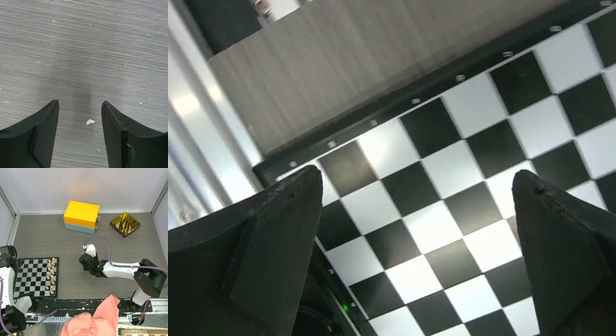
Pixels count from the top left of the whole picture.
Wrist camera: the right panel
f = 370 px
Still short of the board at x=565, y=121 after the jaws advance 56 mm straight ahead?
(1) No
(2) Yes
(2) Yes
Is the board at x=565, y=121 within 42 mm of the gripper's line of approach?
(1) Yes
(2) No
(2) No
